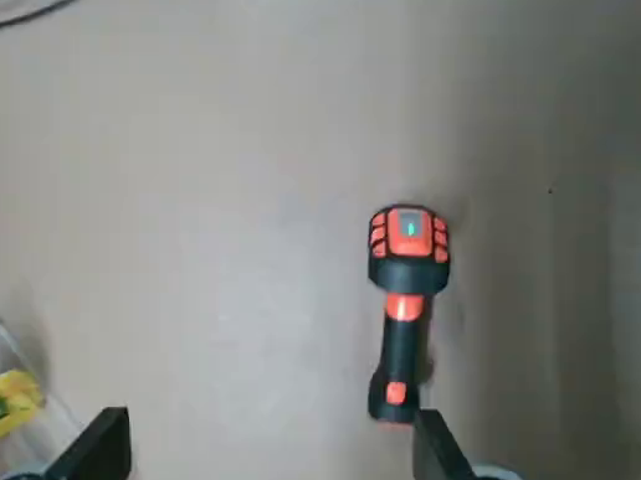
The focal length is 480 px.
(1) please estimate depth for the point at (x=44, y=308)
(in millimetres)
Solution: ~537 mm
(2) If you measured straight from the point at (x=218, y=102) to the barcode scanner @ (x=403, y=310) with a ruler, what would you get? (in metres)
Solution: ~0.276 m
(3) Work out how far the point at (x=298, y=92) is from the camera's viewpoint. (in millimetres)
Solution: ~479 mm
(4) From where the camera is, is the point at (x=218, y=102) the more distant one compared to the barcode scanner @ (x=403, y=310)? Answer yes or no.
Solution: yes
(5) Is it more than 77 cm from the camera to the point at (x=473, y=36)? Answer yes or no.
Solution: no
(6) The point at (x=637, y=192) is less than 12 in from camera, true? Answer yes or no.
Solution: no
